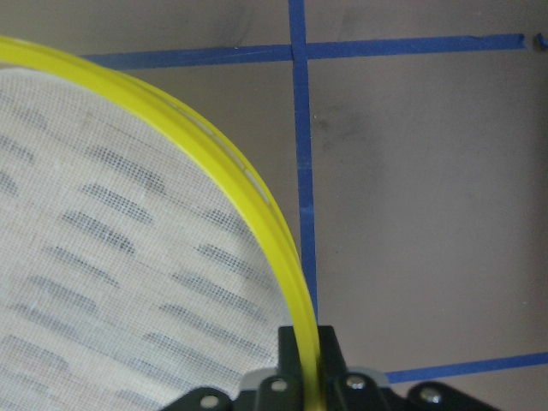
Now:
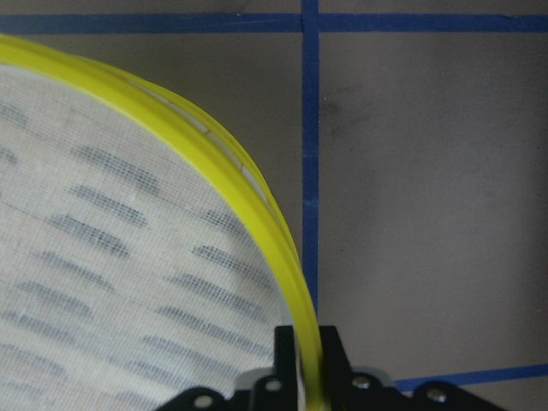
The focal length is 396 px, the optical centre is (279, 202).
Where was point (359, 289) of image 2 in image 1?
[354, 288]
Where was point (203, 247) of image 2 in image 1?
[208, 245]
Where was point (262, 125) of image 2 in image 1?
[260, 142]
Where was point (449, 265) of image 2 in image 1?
[437, 263]
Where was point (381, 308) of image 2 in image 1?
[376, 305]
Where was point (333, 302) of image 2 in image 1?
[331, 300]
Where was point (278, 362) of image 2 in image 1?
on the gripper
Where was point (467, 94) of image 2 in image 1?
[444, 107]
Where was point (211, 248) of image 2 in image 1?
[215, 246]
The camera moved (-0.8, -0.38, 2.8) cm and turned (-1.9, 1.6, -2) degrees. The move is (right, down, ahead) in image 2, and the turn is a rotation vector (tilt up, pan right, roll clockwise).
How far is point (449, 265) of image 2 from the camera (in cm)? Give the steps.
In image 1: (437, 263)
Lens distortion: small
With the camera's turn undone = (437, 263) rotated by (1.9, -1.6, 2) degrees = (422, 254)
Shift in x = 422 - 449 = -27 px
Pixels from centre = 422 - 279 = 143 px
Depth = (focal length * move right - pixels from centre * move ahead) / shift = (396 * (-0.8) - 143 * 2.8) / (-27) = (-316.8 - 400.4) / (-27) = -717.2 / (-27) = 26.6 cm
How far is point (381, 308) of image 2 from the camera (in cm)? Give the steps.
In image 1: (376, 305)
Lens distortion: small
With the camera's turn undone = (376, 305) rotated by (1.9, -1.6, 2) degrees = (360, 294)
Shift in x = 360 - 381 = -21 px
Pixels from centre = 360 - 279 = 81 px
Depth = (focal length * move right - pixels from centre * move ahead) / shift = (396 * (-0.8) - 81 * 2.8) / (-21) = (-316.8 - 226.8) / (-21) = -543.6 / (-21) = 25.9 cm
